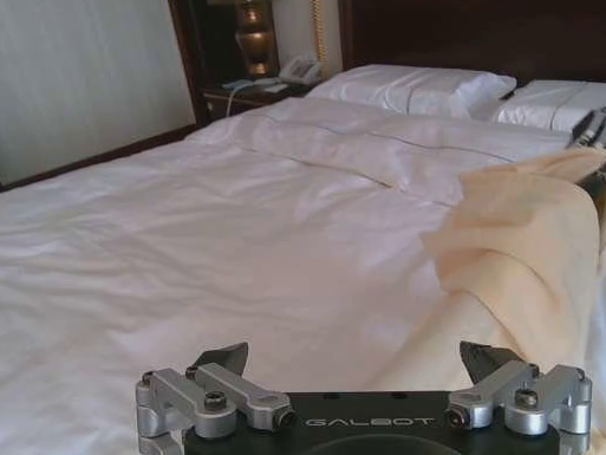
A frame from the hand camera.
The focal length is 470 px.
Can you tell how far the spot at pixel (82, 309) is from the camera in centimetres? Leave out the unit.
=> 88
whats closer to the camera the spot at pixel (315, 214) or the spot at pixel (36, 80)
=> spot at pixel (315, 214)
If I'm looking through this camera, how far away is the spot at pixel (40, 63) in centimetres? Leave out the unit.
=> 315
